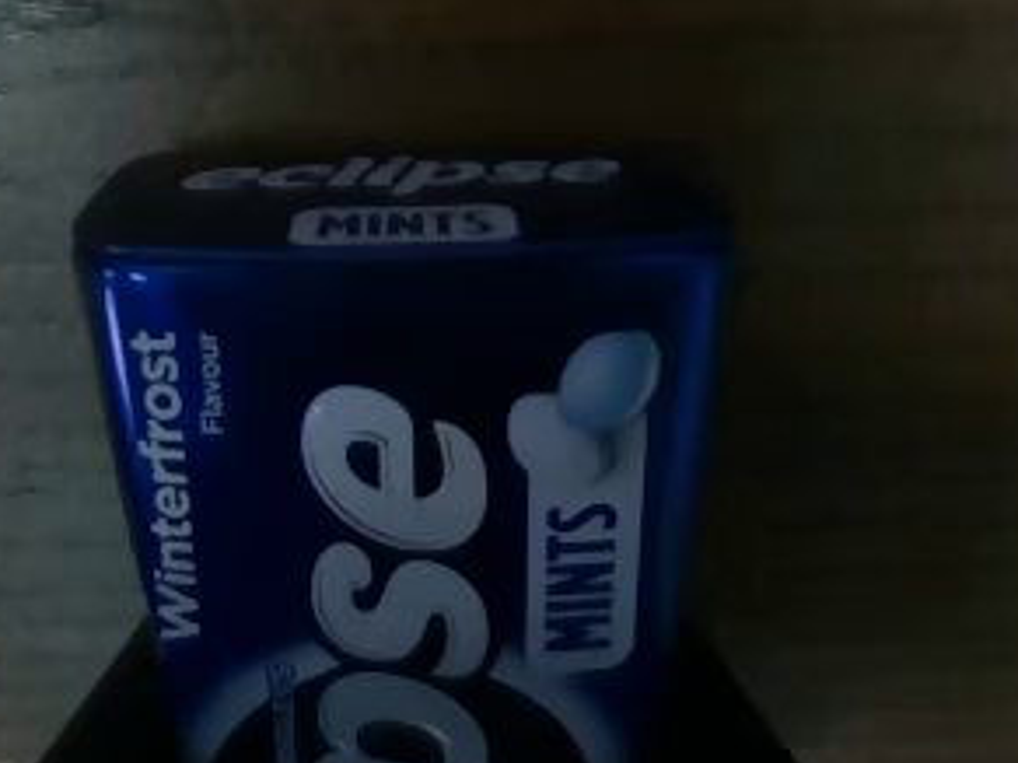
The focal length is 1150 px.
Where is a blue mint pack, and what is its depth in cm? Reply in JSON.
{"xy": [411, 330], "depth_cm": 7.0}
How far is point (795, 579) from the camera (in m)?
0.102
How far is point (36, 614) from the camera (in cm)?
10.2
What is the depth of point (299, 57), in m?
0.085
